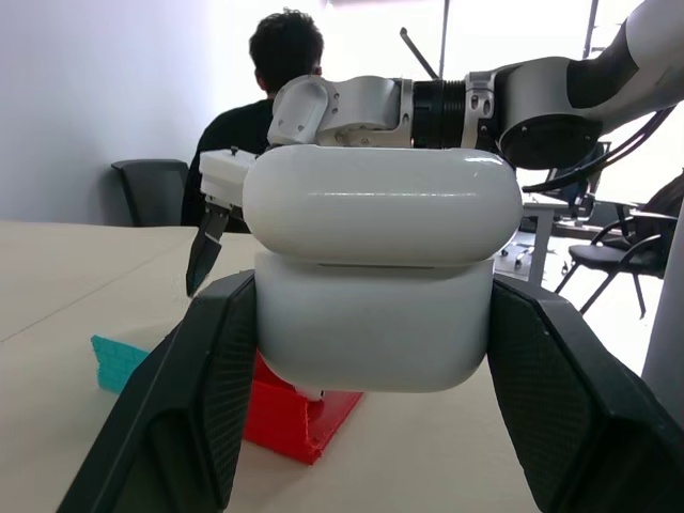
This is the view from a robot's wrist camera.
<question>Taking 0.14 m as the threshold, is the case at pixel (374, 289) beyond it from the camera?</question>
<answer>no</answer>
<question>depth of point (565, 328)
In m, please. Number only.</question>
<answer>0.069</answer>
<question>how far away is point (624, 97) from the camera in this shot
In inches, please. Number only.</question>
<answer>10.5</answer>
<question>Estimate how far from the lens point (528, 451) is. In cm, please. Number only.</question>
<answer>7.3</answer>
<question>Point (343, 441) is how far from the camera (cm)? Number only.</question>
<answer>26.3</answer>
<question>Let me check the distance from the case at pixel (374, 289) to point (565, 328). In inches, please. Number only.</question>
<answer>1.4</answer>
